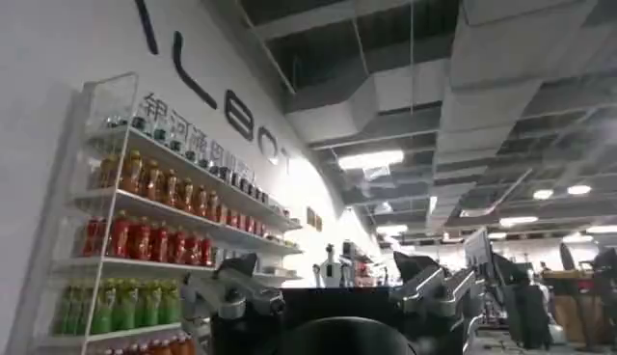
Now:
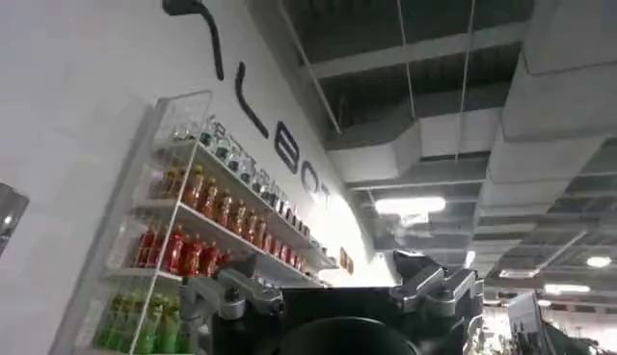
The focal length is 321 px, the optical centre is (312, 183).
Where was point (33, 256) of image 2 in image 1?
out of view
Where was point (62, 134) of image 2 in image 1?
out of view
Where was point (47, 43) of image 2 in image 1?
out of view
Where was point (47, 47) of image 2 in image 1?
out of view
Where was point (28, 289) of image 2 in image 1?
out of view
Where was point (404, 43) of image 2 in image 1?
out of view
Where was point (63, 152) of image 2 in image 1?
out of view
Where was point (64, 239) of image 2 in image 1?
out of view
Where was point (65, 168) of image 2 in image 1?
out of view
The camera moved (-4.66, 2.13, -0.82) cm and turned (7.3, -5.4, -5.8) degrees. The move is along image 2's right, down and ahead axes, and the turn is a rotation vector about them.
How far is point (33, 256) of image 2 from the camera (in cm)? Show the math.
In image 1: out of view, so can't triangulate
Estimated depth ≈ 49.5 cm
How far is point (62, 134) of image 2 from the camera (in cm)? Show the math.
In image 1: out of view, so can't triangulate
Estimated depth ≈ 55.2 cm
